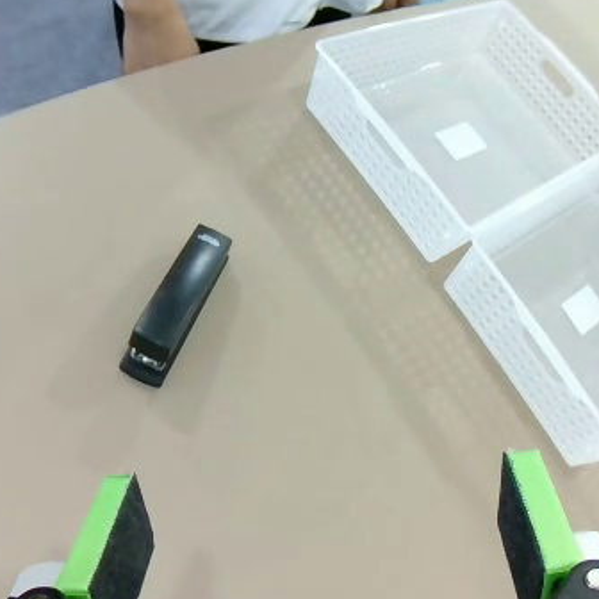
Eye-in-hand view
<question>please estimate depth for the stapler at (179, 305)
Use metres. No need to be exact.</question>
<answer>Close to 0.42m.</answer>
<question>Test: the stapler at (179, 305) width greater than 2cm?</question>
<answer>Yes.</answer>
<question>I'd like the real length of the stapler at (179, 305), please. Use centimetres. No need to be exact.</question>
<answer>Around 12cm, longest side.</answer>
